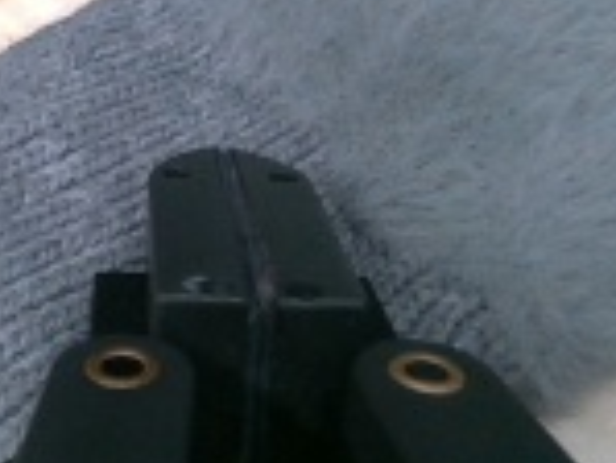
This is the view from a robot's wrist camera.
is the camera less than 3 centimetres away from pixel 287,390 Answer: Nope.
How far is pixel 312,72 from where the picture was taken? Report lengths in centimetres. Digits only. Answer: 12.7
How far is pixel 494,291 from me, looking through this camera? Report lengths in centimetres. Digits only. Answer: 11.2
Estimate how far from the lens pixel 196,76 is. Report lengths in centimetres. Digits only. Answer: 12.8
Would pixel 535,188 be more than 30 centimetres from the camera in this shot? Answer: Nope.
